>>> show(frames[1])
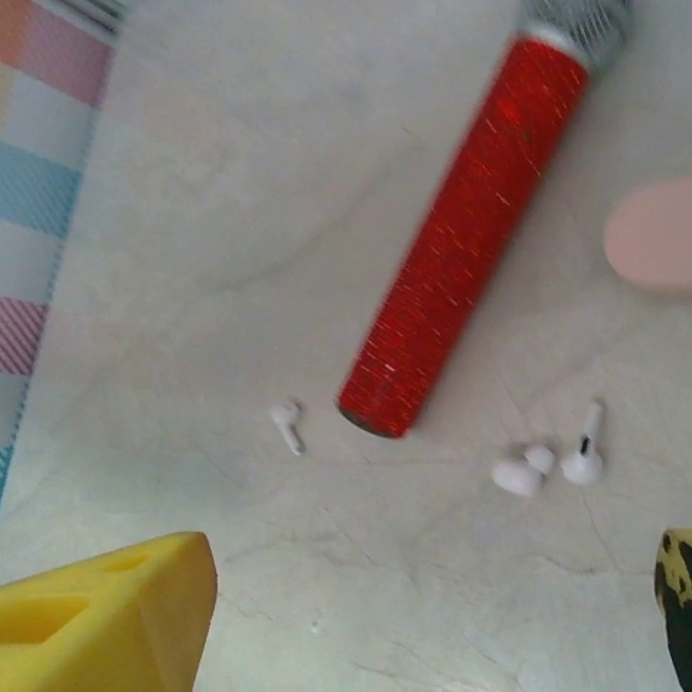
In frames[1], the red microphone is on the right.
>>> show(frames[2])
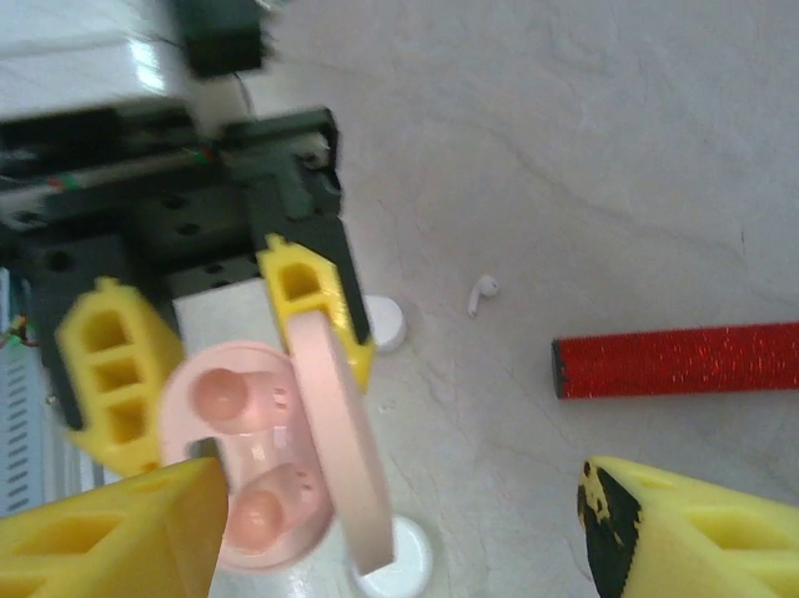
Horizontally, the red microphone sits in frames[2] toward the right.
